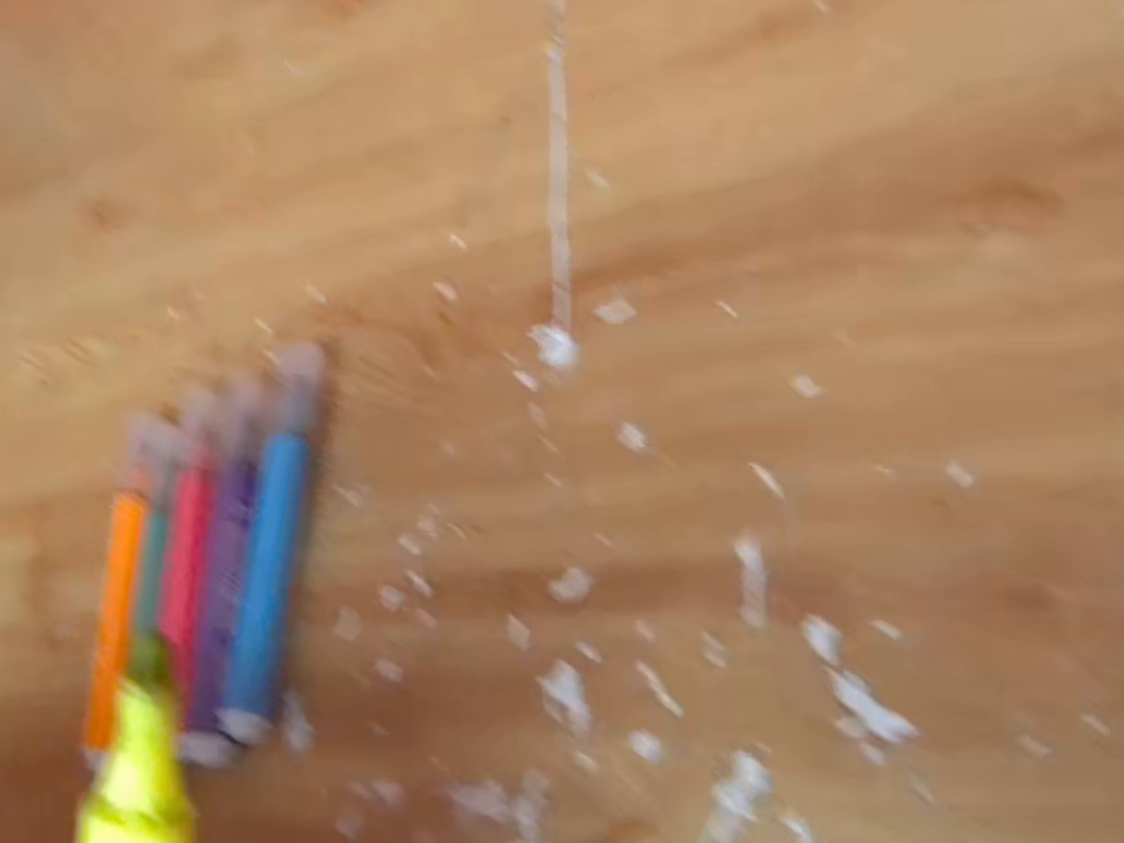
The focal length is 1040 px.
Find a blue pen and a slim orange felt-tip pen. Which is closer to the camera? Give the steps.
Blue pen: at (282, 476), depth: about 35.9 cm
Slim orange felt-tip pen: at (148, 458), depth: about 40.6 cm
Compare the depths: 35.9 < 40.6
Answer: blue pen
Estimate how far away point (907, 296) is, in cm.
27.4
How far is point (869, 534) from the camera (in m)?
0.26
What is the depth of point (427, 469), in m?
0.34
